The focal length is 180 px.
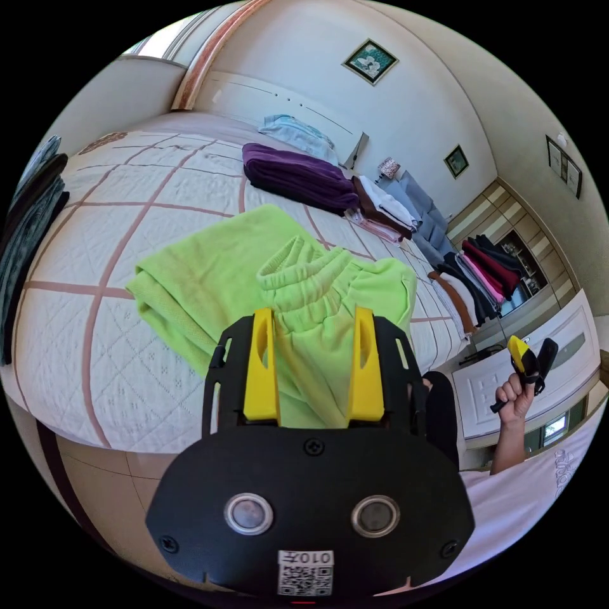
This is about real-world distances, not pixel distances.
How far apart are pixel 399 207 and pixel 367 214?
265 millimetres

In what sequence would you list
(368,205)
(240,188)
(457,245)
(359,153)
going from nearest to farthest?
(240,188)
(368,205)
(359,153)
(457,245)

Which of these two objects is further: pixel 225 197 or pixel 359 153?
pixel 359 153

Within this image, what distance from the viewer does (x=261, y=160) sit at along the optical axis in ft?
1.19

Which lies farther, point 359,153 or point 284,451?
point 359,153

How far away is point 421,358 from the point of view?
43.0 centimetres

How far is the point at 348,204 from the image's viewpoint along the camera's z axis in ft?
1.89

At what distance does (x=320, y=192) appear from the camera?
19.85 inches

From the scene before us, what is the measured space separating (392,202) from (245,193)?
69.0cm

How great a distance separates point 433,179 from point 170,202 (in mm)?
3846

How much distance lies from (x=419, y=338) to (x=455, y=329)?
1.550ft

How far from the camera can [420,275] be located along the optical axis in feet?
2.57

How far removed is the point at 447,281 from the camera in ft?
2.49

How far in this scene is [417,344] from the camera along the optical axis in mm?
443

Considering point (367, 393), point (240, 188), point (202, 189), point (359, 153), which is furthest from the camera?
point (359, 153)

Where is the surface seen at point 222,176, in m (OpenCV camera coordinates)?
(-0.232, -0.367, 0.372)

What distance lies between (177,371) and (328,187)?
0.61 m

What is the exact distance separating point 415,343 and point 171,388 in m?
0.54

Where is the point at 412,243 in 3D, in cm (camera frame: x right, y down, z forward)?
(76.7, -48.3, 110.4)

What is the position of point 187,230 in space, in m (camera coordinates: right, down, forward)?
(-0.199, -0.133, 0.239)

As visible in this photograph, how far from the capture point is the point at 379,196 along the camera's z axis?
2.006ft

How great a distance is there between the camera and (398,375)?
7.4 centimetres

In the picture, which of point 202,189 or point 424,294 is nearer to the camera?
point 202,189
